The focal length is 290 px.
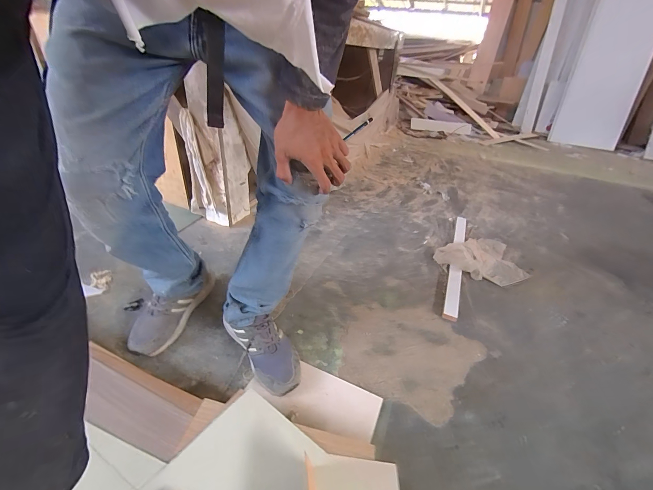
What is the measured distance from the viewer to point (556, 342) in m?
0.816

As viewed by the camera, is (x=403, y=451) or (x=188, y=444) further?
(x=403, y=451)

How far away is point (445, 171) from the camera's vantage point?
1915mm

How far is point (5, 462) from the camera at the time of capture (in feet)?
0.737

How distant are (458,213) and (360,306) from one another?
0.829 metres

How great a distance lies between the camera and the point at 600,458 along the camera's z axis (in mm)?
573

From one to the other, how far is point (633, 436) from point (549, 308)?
1.221ft

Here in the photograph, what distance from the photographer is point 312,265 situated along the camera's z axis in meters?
1.010

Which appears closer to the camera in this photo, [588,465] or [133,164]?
[133,164]

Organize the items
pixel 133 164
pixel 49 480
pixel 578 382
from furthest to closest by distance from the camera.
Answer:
pixel 578 382 > pixel 133 164 > pixel 49 480

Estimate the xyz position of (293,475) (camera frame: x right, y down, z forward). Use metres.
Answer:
(-0.054, 0.373, 0.468)

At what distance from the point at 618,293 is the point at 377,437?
1.011m

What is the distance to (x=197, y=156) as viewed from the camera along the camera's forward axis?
1.011 metres

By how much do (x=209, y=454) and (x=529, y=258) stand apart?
1262 millimetres

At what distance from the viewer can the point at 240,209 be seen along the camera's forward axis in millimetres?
1175

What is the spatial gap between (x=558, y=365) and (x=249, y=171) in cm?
117.9

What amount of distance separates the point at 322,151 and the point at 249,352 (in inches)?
18.75

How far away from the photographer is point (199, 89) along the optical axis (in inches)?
36.28

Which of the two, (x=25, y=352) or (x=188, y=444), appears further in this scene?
(x=188, y=444)

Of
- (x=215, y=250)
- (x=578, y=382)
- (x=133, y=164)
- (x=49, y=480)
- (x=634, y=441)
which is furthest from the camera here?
(x=215, y=250)

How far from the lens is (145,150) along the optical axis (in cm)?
48.4

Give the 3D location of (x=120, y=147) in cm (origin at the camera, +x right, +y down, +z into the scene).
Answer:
(-30.1, -14.3, 42.3)

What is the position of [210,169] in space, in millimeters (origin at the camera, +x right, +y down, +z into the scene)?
(-415, -272, 1035)
